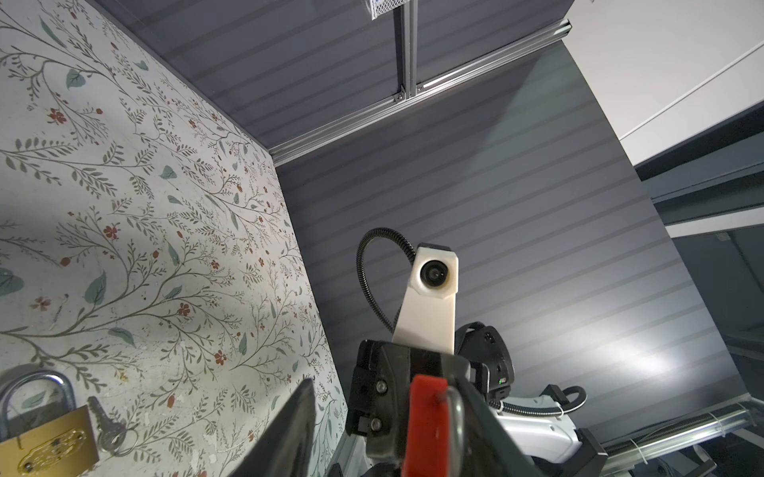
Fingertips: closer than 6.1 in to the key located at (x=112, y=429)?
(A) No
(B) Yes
(A)
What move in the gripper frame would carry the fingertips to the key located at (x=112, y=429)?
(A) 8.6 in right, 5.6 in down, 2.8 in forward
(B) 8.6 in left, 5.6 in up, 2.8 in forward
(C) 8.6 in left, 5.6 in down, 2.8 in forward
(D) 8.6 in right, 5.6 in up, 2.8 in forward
(C)
